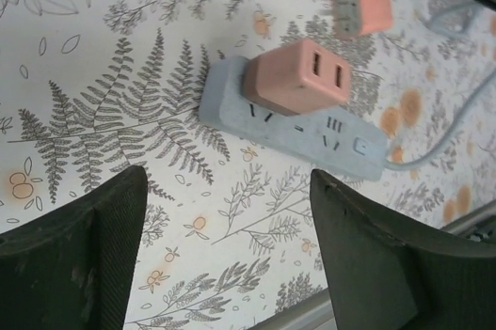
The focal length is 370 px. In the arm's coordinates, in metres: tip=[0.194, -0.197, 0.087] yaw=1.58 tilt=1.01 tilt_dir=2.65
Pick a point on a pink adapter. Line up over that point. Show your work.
Pink adapter: pixel (298, 76)
Where the gripper would land: (144, 158)
Error right in the image ≈ 0.047 m
Error up in the image ≈ 0.043 m
Image right, in the arm's axes = (cos(yaw), sin(yaw)) = (cos(1.58), sin(1.58)) = (-0.009, 1.000)
Image up, in the arm's axes = (-sin(yaw), cos(yaw)) = (-1.000, -0.009)
Move = error right × image right + error up × image up = 0.047 × (-0.009, 1.000) + 0.043 × (-1.000, -0.009) = (-0.043, 0.047) m
Target = tip + move = (0.194, -0.197) + (-0.043, 0.047) = (0.151, -0.150) m
Distance to move = √((-0.043)² + 0.047²) = 0.064 m
Lined up before moving (within 0.02 m)? 0.064 ≥ 0.02, so no
